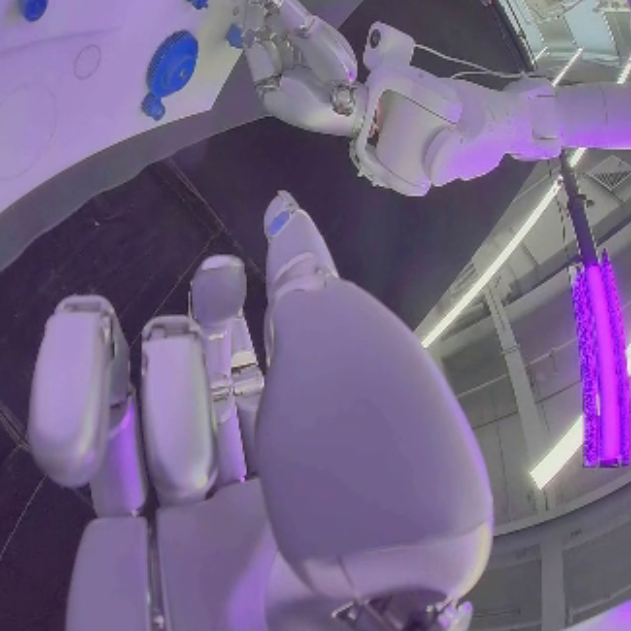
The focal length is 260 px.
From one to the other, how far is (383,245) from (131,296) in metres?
1.08

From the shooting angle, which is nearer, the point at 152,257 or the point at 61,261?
the point at 61,261

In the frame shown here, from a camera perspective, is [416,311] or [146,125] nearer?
[146,125]

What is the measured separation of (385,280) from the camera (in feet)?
4.37

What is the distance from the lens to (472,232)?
49.29 inches

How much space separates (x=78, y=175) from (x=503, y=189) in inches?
65.27

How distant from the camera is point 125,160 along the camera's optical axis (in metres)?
0.24

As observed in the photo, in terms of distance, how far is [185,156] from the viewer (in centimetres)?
72.0

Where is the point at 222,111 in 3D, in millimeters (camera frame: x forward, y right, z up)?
(401, -163, 298)

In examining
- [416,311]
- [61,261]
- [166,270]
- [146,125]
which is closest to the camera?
[146,125]

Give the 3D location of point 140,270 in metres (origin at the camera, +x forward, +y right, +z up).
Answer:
(0.643, -0.500, 0.106)

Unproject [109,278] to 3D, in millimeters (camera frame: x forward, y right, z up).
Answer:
(572, -558, 84)

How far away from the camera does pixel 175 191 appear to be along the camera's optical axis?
70.4cm

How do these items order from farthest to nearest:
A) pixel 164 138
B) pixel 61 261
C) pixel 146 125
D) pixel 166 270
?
pixel 166 270 → pixel 61 261 → pixel 164 138 → pixel 146 125

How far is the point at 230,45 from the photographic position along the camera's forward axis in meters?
0.26

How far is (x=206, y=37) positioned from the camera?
20.9 cm

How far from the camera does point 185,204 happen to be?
73.3cm

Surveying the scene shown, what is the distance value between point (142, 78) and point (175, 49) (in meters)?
0.04

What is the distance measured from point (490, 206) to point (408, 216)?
0.50m

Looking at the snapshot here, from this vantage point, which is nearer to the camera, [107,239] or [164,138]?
[164,138]

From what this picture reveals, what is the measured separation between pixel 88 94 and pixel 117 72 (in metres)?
0.03

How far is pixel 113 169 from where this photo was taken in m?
0.23

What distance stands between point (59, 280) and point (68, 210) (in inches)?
18.38
